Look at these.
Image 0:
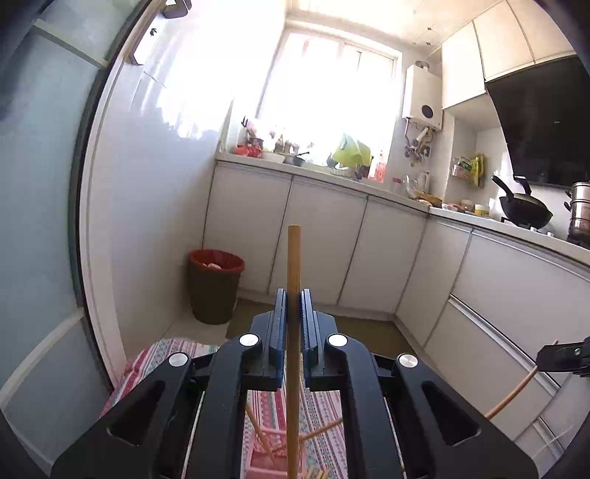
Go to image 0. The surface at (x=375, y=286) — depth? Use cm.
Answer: roughly 126.5 cm
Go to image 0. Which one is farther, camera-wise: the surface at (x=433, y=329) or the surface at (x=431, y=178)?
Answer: the surface at (x=431, y=178)
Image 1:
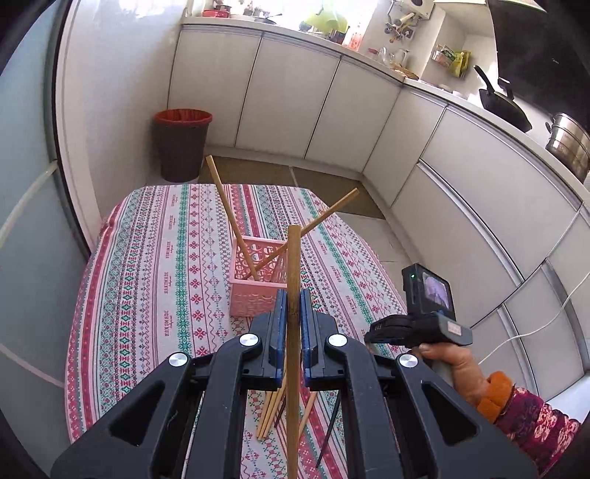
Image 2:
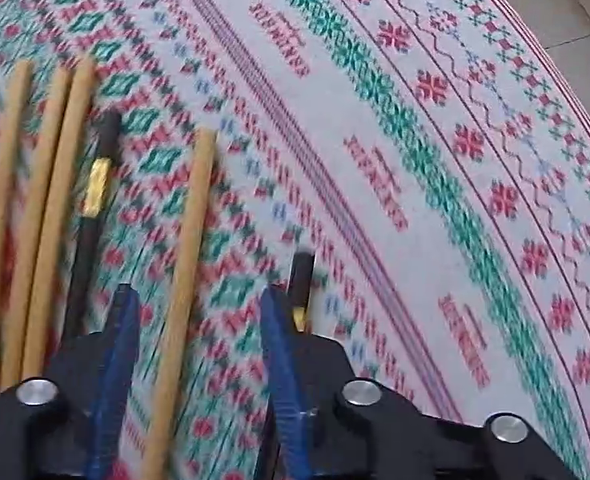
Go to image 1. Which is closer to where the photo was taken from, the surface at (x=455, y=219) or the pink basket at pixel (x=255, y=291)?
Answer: the pink basket at pixel (x=255, y=291)
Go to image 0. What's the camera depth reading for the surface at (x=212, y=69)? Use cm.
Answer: roughly 64.4 cm
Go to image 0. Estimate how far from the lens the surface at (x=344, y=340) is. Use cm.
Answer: roughly 8.1 cm
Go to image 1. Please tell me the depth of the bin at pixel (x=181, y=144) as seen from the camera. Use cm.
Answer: roughly 81.0 cm
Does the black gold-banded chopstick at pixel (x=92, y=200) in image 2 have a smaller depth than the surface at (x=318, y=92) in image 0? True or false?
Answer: true
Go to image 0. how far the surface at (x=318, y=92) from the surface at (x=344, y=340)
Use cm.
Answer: roughly 197.7 cm
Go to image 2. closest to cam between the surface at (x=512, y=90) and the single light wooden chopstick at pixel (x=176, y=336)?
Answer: the single light wooden chopstick at pixel (x=176, y=336)
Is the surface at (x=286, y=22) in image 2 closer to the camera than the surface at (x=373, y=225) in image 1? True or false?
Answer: true
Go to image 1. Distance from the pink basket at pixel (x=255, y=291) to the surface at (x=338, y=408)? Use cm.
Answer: roughly 21.0 cm
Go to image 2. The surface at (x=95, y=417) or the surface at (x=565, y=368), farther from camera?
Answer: the surface at (x=565, y=368)
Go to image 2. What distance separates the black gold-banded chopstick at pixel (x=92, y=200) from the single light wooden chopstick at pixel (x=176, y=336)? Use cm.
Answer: roughly 5.7 cm
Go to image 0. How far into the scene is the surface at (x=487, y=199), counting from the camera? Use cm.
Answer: roughly 116.7 cm
